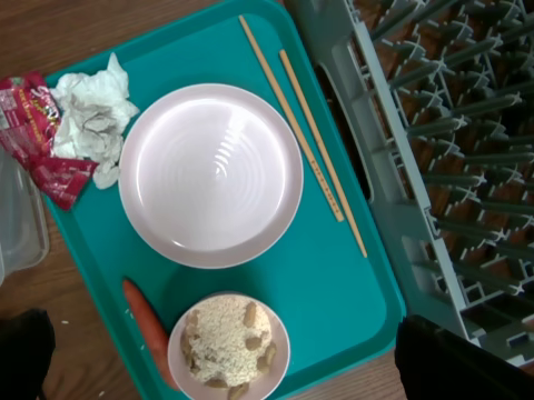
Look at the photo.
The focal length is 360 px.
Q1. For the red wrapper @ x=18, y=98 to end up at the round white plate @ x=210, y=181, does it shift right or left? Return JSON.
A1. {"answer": "right"}

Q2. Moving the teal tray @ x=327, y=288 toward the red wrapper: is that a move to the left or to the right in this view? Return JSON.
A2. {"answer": "left"}

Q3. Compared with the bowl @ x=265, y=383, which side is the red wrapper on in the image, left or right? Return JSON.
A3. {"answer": "left"}

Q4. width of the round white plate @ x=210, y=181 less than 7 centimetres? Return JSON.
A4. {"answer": false}

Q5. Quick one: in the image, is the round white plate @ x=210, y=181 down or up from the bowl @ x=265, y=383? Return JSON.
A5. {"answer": "up"}

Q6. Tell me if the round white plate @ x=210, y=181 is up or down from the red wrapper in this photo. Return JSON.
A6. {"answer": "down"}

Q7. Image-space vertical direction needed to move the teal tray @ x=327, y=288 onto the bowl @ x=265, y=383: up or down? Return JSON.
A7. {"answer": "down"}

